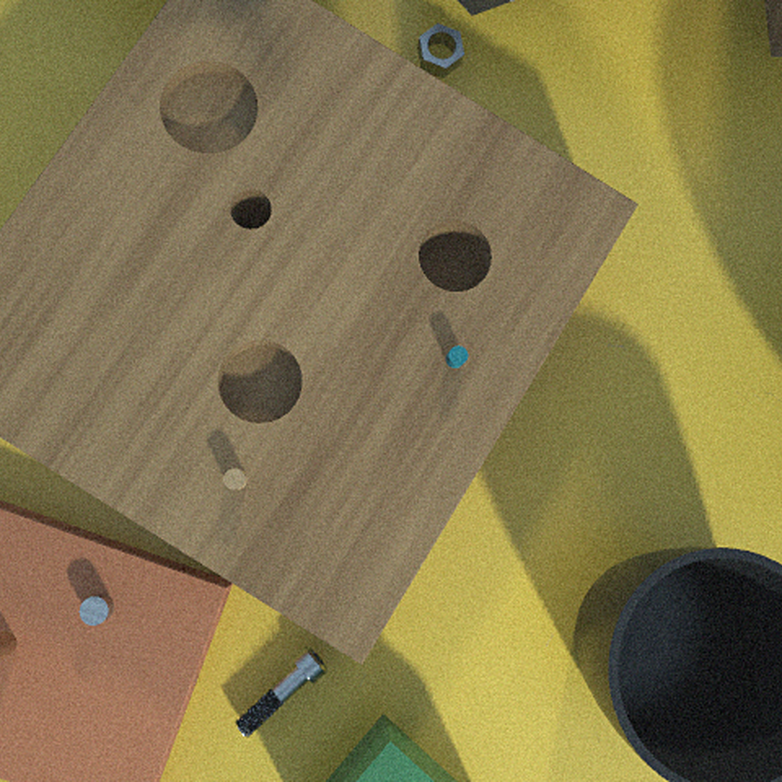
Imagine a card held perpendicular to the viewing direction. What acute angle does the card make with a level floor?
around 8°
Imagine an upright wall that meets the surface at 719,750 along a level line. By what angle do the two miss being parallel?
around 7°
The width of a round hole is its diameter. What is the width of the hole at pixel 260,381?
around 0.02 m
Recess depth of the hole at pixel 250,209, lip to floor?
around 0.02 m
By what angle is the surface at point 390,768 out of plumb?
around 90°
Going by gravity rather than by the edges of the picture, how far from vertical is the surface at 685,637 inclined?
around 90°
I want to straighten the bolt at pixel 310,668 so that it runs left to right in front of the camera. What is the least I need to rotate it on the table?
around 42°
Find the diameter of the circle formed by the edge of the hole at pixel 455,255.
around 0.02 m
